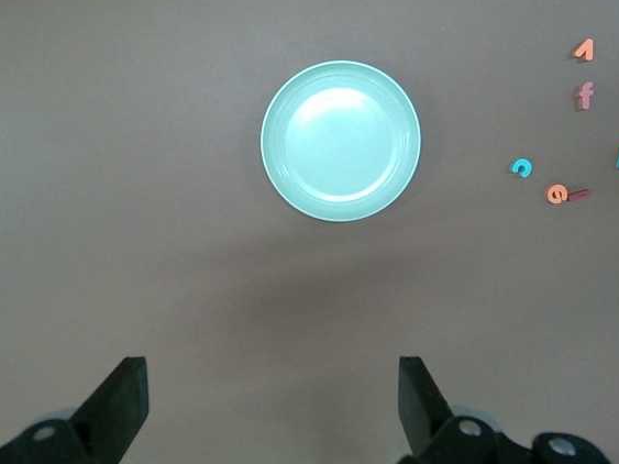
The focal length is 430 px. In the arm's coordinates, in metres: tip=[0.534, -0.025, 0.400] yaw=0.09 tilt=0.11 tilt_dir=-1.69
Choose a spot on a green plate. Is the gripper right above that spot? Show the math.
Green plate: at (340, 131)
Where the gripper would land: (300, 195)
Gap right in the picture ≈ 0.052 m
Gap up in the picture ≈ 0.080 m
Picture right, in the arm's axes = (cos(yaw), sin(yaw)) = (cos(0.09), sin(0.09)) = (0.996, 0.090)
Picture up, in the arm's axes = (-sin(yaw), cos(yaw)) = (-0.090, 0.996)
Move = gap right × picture right + gap up × picture up = 0.052 × (0.996, 0.090) + 0.080 × (-0.090, 0.996) = (0.045, 0.084) m
Goal = tip + move = (0.534, -0.025) + (0.045, 0.084) = (0.579, 0.059) m
Distance to move = √(0.045² + 0.084²) = 0.095 m
Lined up (within 0.02 m)? 0.095 ≥ 0.02, so no
